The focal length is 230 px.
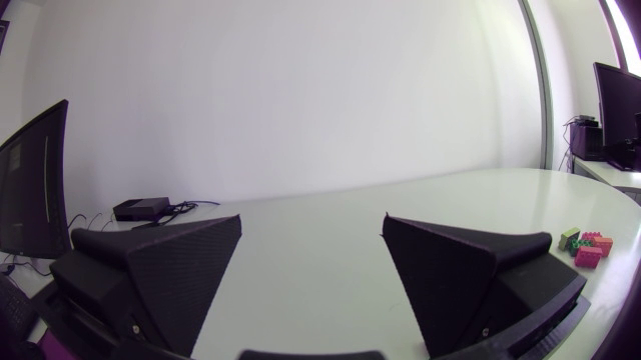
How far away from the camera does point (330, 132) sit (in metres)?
0.769

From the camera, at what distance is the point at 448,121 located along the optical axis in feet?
2.570

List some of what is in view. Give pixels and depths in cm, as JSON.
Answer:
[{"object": "black box", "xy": [140, 208], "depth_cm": 62.4}]

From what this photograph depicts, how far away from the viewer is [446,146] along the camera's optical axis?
2.626 ft

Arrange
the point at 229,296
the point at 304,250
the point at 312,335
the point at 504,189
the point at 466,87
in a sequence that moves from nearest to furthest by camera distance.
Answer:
1. the point at 312,335
2. the point at 229,296
3. the point at 304,250
4. the point at 504,189
5. the point at 466,87

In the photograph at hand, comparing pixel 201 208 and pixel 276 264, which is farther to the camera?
pixel 201 208

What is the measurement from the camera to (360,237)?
46.6 cm

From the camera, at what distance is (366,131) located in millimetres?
775

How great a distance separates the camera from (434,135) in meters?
0.790

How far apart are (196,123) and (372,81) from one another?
64.0cm

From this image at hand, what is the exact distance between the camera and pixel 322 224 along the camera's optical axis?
555 mm

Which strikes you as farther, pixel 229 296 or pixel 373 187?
pixel 373 187

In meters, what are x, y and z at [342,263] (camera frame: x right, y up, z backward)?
(0.058, -0.182, -0.381)

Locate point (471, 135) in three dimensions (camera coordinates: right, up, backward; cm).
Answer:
(69.7, 11.7, -80.0)

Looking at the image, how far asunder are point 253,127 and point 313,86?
0.246 meters

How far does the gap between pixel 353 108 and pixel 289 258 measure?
0.540 metres

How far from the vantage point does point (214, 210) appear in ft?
2.375

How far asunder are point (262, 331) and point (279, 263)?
16.9 cm
